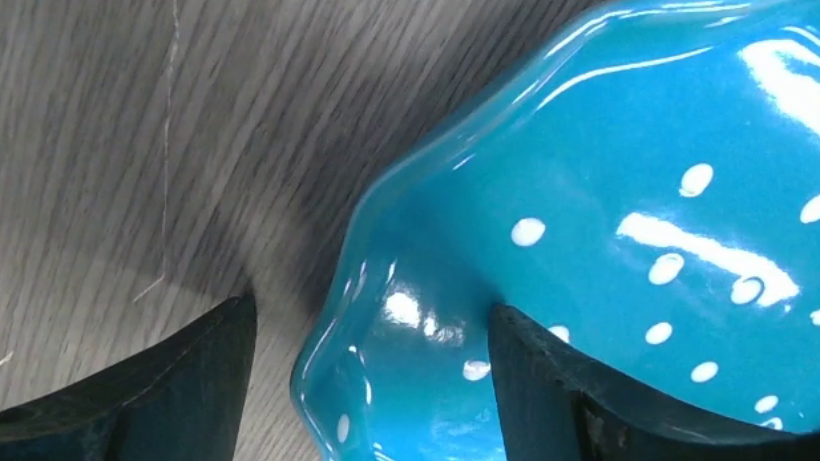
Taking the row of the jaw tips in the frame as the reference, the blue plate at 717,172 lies above it.
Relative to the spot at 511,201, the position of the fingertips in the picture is lower.
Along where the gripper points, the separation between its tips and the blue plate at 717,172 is 1.9 centimetres.
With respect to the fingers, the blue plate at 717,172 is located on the right.
